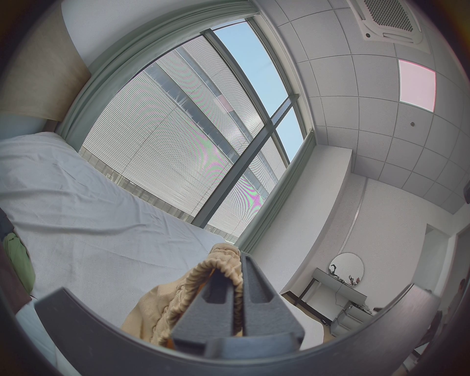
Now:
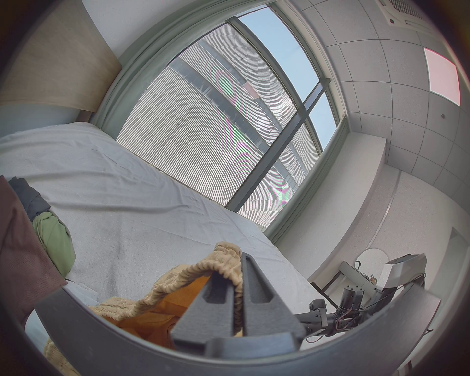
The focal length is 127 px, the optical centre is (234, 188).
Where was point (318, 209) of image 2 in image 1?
[287, 220]
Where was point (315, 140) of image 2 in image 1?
[282, 152]
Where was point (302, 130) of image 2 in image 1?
[269, 143]
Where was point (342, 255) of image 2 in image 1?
[315, 262]
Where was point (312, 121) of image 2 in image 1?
[279, 135]
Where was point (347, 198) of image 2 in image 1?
[315, 207]
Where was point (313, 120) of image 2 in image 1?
[279, 134]
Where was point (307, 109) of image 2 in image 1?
[274, 123]
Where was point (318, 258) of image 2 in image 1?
[290, 268]
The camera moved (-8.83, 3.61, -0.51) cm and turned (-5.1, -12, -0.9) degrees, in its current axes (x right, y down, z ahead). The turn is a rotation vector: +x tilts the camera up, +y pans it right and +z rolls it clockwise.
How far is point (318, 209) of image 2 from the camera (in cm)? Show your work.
Same point in image 1: (287, 220)
Lens distortion: too large to triangulate
Depth by eye ~ 180.2 cm
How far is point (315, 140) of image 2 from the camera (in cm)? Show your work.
Same point in image 1: (282, 152)
Lens distortion: too large to triangulate
Depth by eye ~ 175.9 cm
